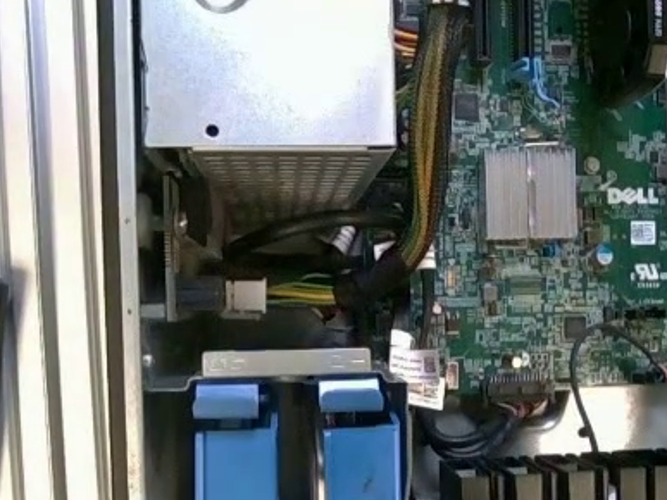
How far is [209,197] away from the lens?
211mm

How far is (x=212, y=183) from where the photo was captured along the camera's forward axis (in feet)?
0.69

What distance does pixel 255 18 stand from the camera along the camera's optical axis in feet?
0.57

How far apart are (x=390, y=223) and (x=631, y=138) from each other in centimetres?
15.9

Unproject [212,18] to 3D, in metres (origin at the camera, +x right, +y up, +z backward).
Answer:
(-0.030, 0.056, -0.174)

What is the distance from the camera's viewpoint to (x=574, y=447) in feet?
1.09

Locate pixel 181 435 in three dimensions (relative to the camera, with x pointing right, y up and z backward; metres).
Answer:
(-0.042, -0.052, -0.185)

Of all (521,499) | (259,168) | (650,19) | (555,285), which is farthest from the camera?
(555,285)

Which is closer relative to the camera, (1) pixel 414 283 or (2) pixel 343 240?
(1) pixel 414 283

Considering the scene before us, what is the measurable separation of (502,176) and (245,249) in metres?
0.14

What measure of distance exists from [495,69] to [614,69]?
0.06 meters

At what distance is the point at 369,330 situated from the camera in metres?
0.26

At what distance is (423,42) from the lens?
247mm

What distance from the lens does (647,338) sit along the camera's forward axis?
1.076ft

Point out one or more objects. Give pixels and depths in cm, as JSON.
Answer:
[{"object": "blue-framed silver metal disk", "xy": [362, 459], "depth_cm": 17.7}, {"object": "green motherboard", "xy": [659, 161], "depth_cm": 33.6}]

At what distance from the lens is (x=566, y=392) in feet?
1.09

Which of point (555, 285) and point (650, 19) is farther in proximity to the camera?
point (555, 285)

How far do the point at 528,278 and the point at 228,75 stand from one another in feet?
0.66
